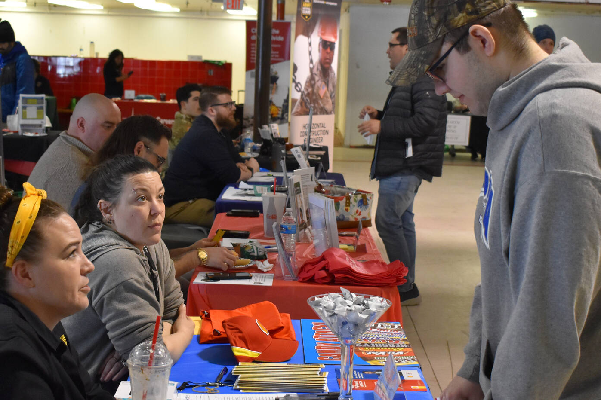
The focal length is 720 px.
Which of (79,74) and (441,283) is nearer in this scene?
(441,283)

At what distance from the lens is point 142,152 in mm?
3328

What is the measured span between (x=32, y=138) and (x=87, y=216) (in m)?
5.54

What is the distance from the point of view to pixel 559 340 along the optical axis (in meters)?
1.04

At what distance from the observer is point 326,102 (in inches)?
343

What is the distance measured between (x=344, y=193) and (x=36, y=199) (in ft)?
7.78

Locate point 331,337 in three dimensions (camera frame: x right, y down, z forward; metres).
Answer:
(0.10, 0.43, 2.23)

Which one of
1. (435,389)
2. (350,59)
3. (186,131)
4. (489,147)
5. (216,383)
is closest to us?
(489,147)

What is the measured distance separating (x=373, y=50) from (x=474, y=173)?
3554 mm

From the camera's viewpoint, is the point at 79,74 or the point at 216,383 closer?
the point at 216,383

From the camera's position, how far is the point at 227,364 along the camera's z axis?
78.2 inches

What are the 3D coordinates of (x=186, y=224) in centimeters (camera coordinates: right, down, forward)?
(-73, 16, 462)

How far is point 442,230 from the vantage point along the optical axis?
699cm

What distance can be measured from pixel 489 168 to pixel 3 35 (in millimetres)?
7165

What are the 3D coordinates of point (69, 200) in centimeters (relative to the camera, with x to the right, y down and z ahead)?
(-109, 0, 344)

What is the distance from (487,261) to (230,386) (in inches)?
33.3

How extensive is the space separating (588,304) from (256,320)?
1.24 meters

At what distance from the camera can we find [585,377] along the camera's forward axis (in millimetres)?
1164

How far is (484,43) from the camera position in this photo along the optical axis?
4.01 feet

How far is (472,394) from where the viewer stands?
57.2 inches

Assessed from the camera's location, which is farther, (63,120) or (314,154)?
(63,120)

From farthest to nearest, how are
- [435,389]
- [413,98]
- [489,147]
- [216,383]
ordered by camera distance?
[413,98] → [435,389] → [216,383] → [489,147]

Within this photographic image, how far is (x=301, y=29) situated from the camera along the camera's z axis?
8156 millimetres
